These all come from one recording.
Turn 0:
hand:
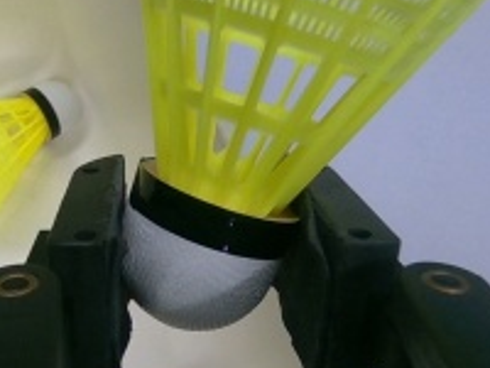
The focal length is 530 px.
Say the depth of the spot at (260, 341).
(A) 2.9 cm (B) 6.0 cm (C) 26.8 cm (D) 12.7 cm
C
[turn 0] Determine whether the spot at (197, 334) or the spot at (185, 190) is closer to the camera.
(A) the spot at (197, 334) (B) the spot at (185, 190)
B
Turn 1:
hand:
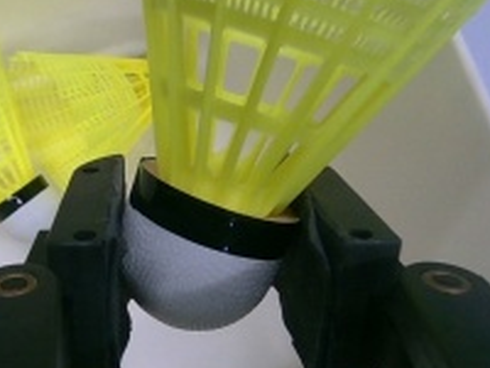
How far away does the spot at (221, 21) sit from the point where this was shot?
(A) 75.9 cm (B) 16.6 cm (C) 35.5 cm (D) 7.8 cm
D
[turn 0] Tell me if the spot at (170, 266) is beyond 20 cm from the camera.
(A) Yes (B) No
B
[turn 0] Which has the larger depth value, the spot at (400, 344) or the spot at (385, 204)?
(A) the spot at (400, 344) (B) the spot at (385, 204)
B
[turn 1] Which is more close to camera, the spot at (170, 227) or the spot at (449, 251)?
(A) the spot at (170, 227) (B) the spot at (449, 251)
A
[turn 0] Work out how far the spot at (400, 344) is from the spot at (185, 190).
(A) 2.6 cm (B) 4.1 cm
B
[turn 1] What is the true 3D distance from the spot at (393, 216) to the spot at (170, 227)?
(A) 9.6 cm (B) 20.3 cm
B
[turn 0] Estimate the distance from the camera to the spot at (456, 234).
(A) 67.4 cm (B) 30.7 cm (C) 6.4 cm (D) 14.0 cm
B
